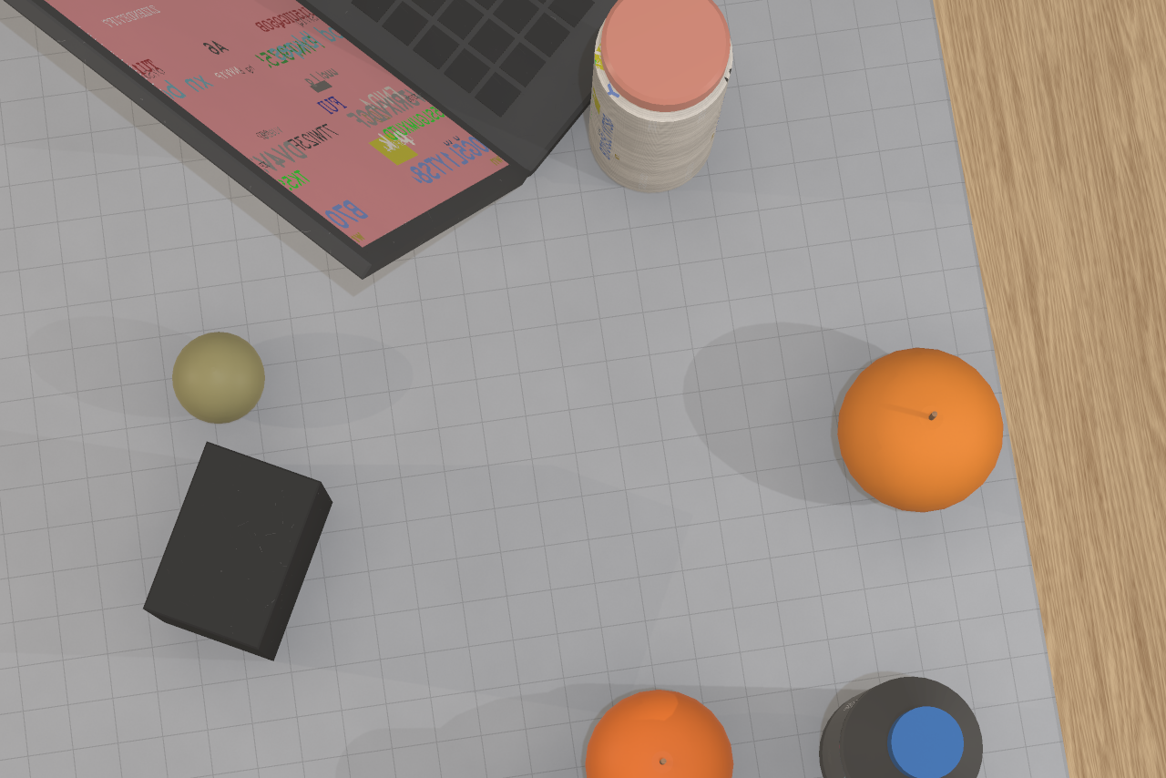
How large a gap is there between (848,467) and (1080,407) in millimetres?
884

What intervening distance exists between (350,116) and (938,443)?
303 mm

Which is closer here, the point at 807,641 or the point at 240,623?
the point at 240,623

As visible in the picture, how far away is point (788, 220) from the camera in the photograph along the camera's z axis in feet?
4.176

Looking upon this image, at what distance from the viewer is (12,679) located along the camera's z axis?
1228 millimetres

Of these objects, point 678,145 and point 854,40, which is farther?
point 854,40

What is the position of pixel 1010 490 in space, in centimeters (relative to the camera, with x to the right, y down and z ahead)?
(20.2, 4.8, 125.2)

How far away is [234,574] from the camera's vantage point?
45.92 inches

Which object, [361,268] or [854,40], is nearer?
[361,268]

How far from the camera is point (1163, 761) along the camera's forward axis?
2016mm

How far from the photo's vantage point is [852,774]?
113.0 cm

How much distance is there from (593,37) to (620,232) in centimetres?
9.5

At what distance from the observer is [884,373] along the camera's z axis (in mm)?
1202

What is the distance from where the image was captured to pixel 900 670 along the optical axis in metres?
1.237

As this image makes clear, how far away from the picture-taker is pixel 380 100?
122.7 cm

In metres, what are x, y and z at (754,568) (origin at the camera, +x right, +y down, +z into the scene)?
(0.081, 0.084, 1.244)

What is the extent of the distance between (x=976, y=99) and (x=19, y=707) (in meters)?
1.114
